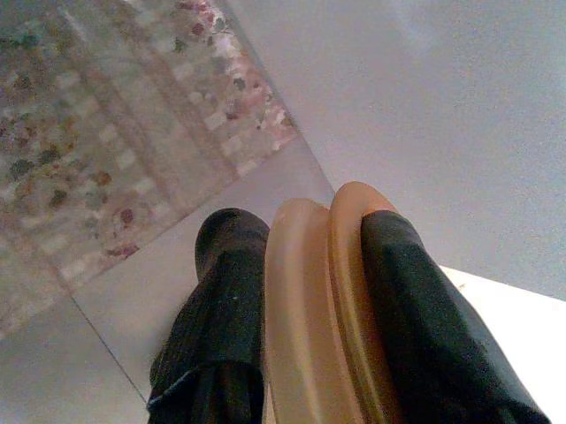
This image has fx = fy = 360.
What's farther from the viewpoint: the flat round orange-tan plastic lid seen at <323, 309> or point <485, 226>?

point <485, 226>

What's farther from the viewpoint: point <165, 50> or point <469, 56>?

point <165, 50>

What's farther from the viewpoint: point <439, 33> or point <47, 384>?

point <47, 384>

